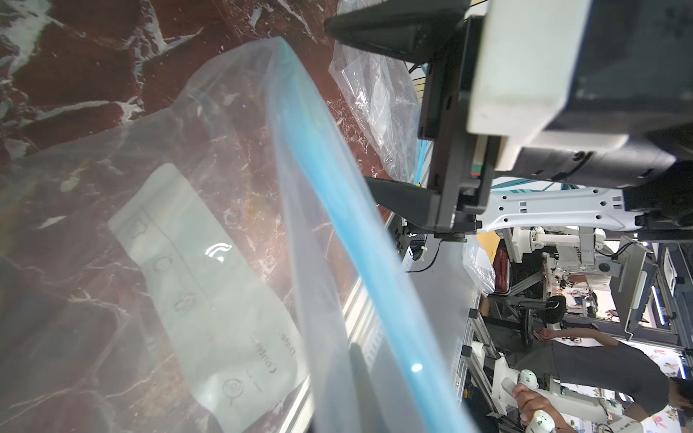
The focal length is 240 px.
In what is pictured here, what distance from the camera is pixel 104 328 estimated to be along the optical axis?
193 mm

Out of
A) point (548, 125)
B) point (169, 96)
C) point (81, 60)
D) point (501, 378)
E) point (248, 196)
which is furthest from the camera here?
point (501, 378)

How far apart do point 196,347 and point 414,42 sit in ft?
1.000

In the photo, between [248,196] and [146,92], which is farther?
[248,196]

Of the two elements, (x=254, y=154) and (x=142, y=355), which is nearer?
(x=142, y=355)

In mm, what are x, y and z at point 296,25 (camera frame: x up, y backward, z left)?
(256, -348, 71)

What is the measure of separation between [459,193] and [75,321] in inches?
11.24

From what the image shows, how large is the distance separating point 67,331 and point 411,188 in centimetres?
26.4

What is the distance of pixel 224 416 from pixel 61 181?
0.809 ft

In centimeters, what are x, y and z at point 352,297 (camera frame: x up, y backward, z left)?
(-12.8, -40.4, -1.1)

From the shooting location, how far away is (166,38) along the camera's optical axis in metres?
0.232

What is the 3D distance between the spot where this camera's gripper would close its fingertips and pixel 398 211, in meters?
0.078

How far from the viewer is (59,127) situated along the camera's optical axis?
0.592 feet

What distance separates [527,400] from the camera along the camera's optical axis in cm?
74.5

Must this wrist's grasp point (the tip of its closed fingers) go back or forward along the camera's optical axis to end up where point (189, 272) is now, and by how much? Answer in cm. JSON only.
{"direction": "forward", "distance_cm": 14.1}

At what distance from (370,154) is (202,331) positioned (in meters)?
0.362

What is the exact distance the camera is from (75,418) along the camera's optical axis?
17.9 centimetres

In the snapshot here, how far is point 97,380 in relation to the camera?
0.618 ft

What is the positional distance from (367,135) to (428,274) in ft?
1.150

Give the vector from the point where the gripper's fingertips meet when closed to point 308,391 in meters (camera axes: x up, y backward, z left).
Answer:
(-0.175, -0.237, 0.051)

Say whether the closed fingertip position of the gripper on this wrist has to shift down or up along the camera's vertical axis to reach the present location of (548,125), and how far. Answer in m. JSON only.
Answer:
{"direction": "up", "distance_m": 0.074}

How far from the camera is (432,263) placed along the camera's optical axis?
0.622 m

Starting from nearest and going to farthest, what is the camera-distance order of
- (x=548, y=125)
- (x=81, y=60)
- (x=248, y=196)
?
1. (x=548, y=125)
2. (x=81, y=60)
3. (x=248, y=196)

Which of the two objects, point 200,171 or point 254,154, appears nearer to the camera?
point 200,171

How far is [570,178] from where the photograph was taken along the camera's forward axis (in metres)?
0.156

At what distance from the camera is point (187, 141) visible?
24.1 centimetres

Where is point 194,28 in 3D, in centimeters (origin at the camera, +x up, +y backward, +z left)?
(18.1, -25.0, 15.7)
